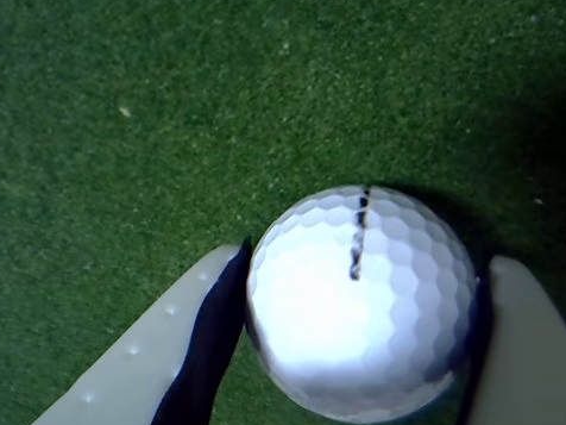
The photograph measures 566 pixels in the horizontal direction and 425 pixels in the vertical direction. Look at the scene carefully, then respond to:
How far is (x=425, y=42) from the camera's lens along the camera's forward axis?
0.346ft

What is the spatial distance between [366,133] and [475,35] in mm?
32

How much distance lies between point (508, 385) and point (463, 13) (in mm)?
81

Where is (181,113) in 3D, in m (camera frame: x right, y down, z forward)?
(-0.026, -0.026, 0.106)

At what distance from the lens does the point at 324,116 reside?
0.110 meters

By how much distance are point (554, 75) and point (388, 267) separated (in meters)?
0.070

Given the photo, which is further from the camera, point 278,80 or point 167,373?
point 278,80

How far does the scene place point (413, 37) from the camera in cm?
10.5

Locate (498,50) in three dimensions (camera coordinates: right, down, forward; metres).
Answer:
(0.051, -0.039, 0.109)

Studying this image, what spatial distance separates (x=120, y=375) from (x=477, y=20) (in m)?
0.110

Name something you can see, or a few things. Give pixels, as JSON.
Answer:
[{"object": "small white dimpled golf ball", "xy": [362, 304]}]

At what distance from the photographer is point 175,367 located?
0.229 ft

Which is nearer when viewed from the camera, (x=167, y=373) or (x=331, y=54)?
(x=167, y=373)

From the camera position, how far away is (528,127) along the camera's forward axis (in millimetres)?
118

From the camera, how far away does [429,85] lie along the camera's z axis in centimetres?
11.0

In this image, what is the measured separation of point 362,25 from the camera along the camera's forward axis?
0.102m

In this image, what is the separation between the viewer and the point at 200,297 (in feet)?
0.282

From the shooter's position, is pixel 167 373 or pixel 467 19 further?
pixel 467 19
